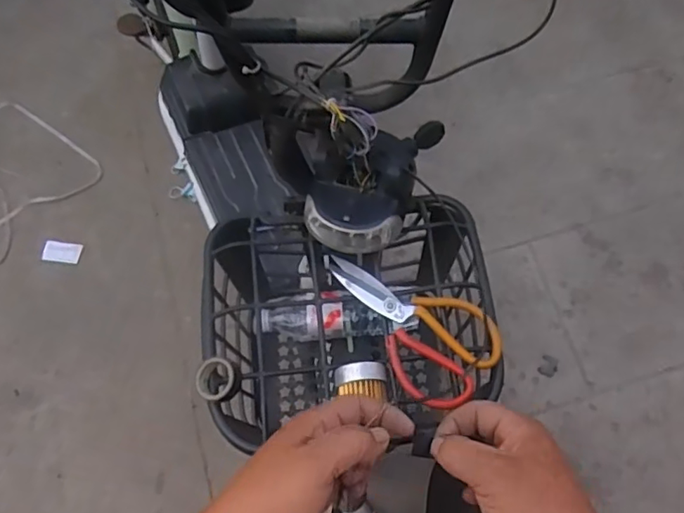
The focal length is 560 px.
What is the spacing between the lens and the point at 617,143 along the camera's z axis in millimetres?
1515

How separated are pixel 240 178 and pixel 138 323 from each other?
0.505 metres

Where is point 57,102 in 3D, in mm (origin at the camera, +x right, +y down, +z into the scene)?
(-807, -440, 1651)

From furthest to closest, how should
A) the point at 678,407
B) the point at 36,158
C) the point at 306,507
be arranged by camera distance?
the point at 36,158 → the point at 678,407 → the point at 306,507

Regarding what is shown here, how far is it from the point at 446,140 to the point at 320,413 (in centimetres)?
123.9

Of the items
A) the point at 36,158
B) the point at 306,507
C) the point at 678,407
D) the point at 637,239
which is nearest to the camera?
the point at 306,507

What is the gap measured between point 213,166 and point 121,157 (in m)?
0.509

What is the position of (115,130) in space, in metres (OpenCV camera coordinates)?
(-0.620, -0.348, 1.584)

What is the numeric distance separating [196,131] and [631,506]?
1254 millimetres

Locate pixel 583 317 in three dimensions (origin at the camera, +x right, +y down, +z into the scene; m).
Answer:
(0.604, 0.154, 1.354)

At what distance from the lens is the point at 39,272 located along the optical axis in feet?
4.864

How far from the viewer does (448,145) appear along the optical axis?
1.486 metres

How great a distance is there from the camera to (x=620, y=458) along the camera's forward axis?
1.224 meters

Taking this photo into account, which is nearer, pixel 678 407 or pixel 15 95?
pixel 678 407

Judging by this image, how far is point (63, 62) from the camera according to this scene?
165.7cm

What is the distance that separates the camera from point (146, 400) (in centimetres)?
135.7

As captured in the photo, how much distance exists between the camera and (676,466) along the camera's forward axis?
118.8 centimetres

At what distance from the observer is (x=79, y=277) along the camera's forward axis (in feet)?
4.806

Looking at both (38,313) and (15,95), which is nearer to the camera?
(38,313)

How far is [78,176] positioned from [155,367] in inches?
23.58

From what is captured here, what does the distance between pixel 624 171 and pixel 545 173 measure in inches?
8.13

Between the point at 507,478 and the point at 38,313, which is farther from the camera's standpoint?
the point at 38,313

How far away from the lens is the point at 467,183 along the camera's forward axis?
1.468m
